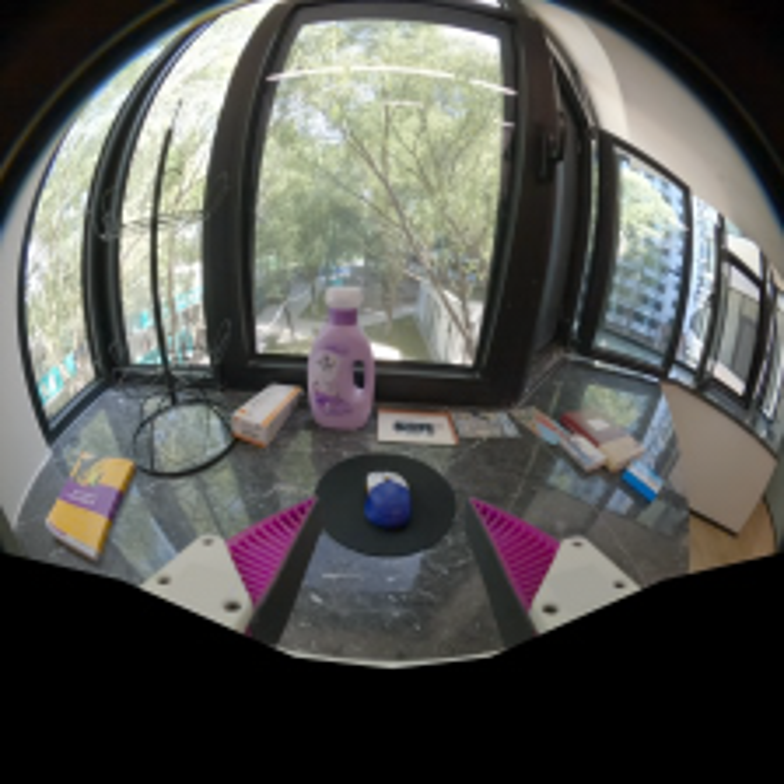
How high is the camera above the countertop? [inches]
14.1 in.
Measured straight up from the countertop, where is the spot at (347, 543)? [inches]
0.0 in.
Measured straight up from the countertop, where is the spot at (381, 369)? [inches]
3.3 in.
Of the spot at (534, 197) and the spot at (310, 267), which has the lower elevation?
The spot at (310, 267).
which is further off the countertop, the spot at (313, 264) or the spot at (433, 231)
The spot at (433, 231).
